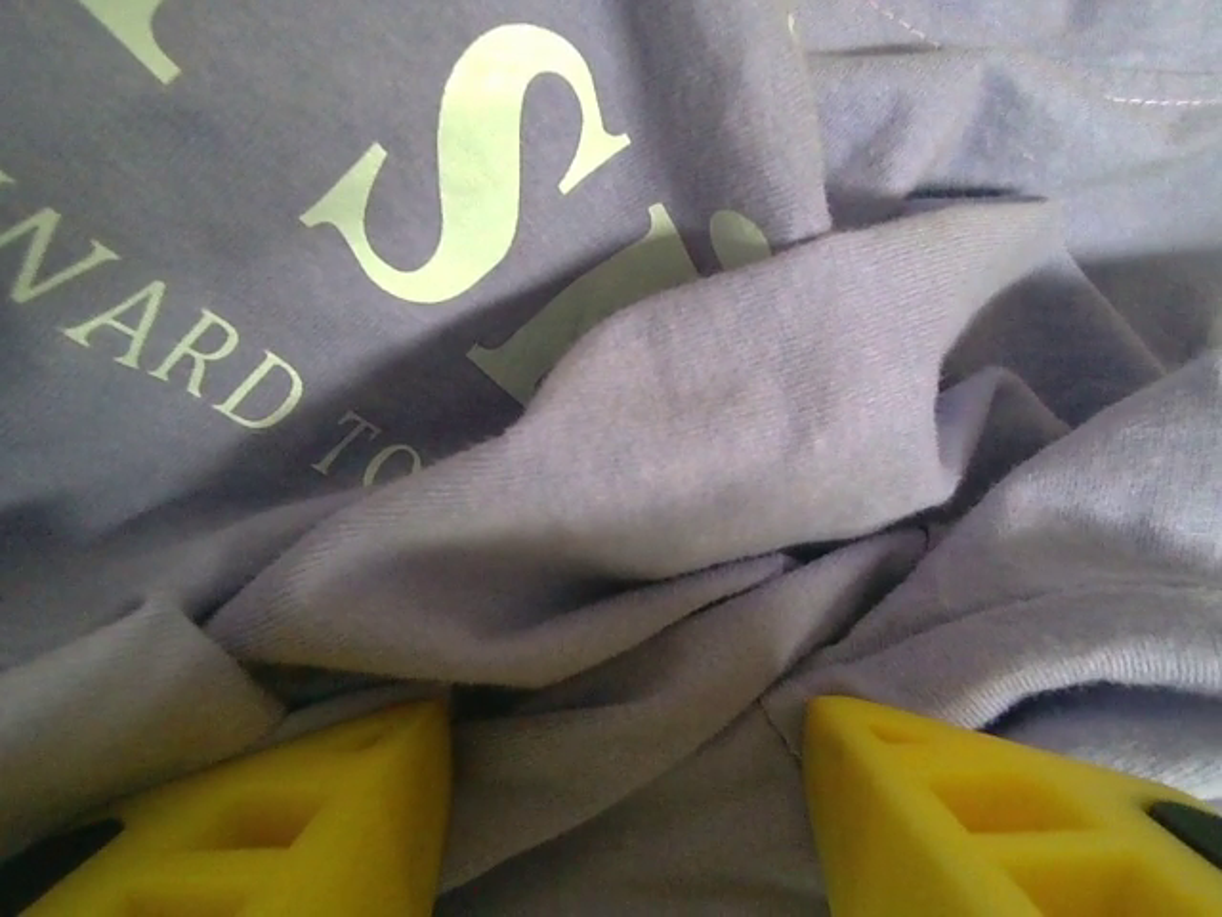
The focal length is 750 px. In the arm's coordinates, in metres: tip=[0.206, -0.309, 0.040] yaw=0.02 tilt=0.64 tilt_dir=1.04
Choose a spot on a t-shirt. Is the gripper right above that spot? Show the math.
T-shirt: pixel (631, 377)
Going straight down, the gripper lands at: (631, 732)
Offset right in the picture: about -0.008 m
Offset up in the picture: about 0.041 m
Picture right, in the arm's axes = (cos(yaw), sin(yaw)) = (cos(0.02), sin(0.02)) = (1.000, 0.020)
Picture up, in the arm's axes = (-sin(yaw), cos(yaw)) = (-0.020, 1.000)
Move = offset right * picture right + offset up * picture up = -0.008 * (1.000, 0.020) + 0.041 * (-0.020, 1.000) = (-0.009, 0.041) m
New position = tip + move = (0.206, -0.309) + (-0.009, 0.041) = (0.197, -0.268) m
Distance to move = sqrt((-0.009)^2 + 0.041^2) = 0.042 m
Lined up (within 0.02 m)? 0.042 >= 0.02, so no
